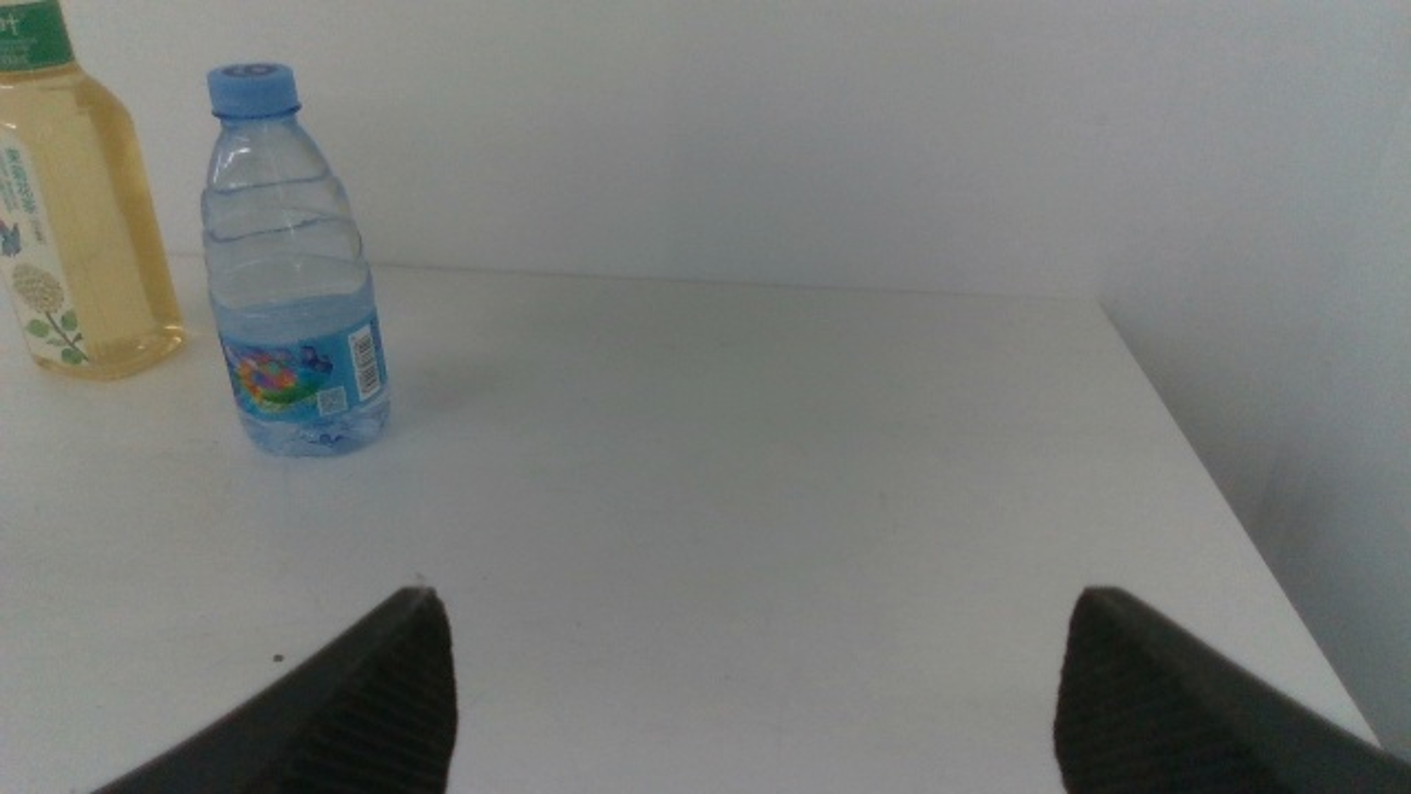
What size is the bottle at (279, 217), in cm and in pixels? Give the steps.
True span: about 16.3 cm
Edges: (254, 64), (318, 455)
Span in the image = sqrt((318 - 254)^2 + (455 - 64)^2) = 396 px
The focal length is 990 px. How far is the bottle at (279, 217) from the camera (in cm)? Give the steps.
Depth = focal length * true span / span in the image = 990 * 16.3 / 396 = 40.8 cm
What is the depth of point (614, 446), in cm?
46.3
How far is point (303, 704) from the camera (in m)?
0.087
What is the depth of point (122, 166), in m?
0.477
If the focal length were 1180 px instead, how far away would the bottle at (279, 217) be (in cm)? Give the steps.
Depth = focal length * true span / span in the image = 1180 * 16.3 / 396 = 48.6 cm
